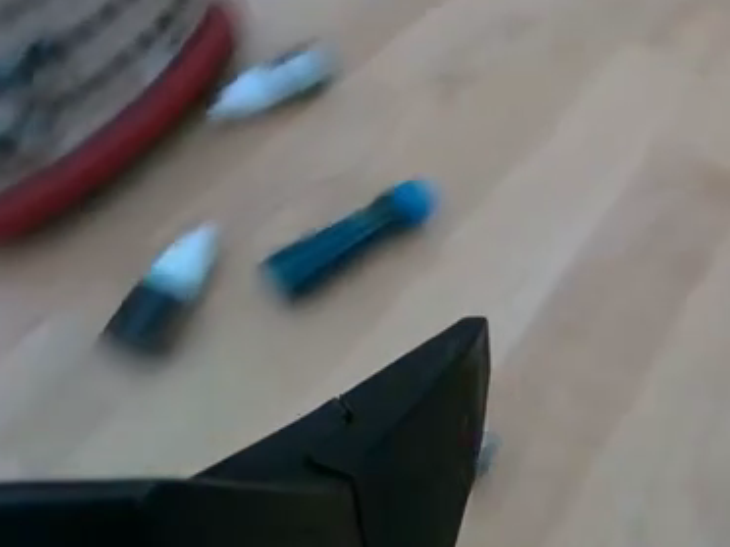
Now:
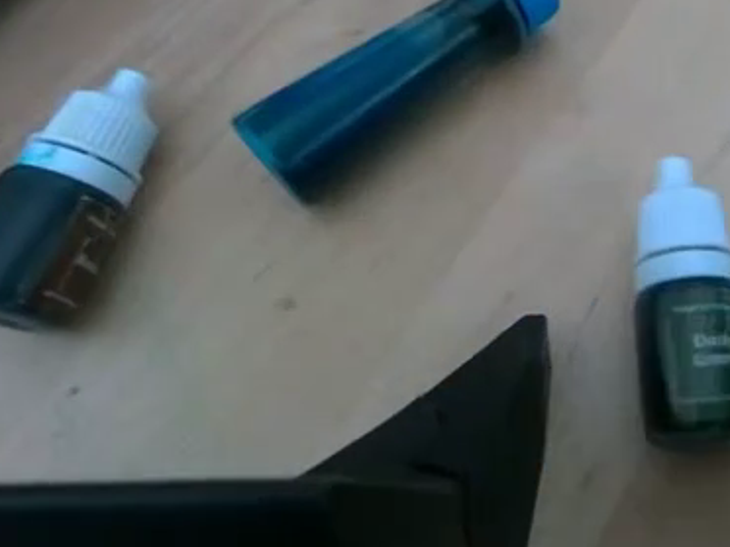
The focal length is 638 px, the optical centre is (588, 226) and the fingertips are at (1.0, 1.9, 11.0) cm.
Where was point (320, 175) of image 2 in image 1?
[305, 286]
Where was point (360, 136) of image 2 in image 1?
[325, 270]
